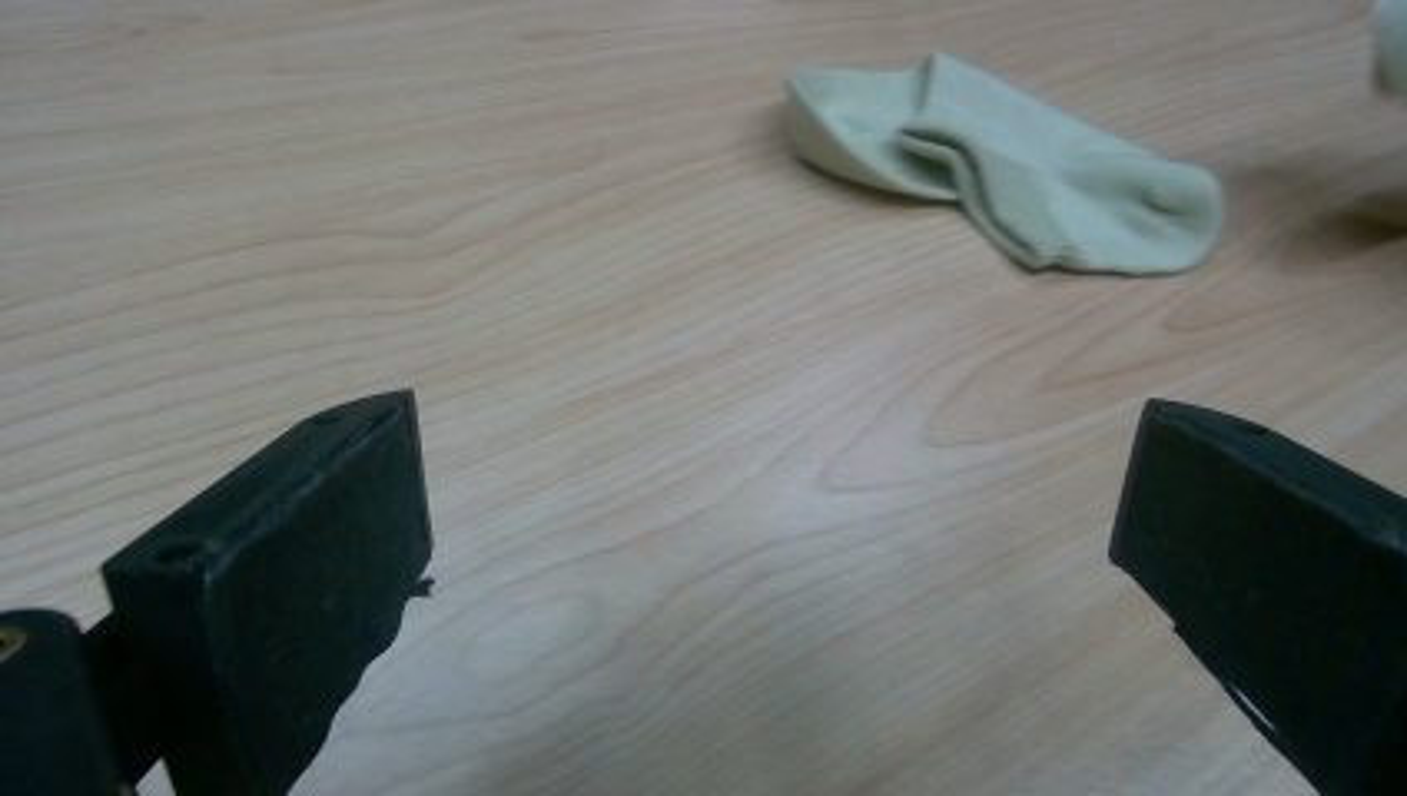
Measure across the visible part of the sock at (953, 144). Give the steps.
True size ≈ 13.9 cm
Endpoints: (793, 73), (1202, 256)
Apparent size = √((1202 - 793)² + (256 - 73)²) = 448 px
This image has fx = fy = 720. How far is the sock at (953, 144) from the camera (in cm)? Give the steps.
Depth = focal length · true size / apparent size = 720 · 13.9 / 448 = 22.3 cm
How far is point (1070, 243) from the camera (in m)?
0.21
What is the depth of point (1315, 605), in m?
0.07
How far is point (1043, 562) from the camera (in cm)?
14.5
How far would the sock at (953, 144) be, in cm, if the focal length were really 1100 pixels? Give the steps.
Depth = focal length · true size / apparent size = 1100 · 13.9 / 448 = 34.1 cm
